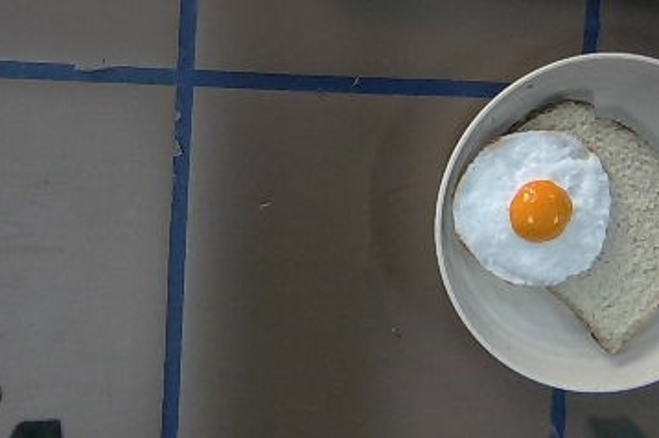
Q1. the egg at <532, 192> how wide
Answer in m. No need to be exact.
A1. 0.09

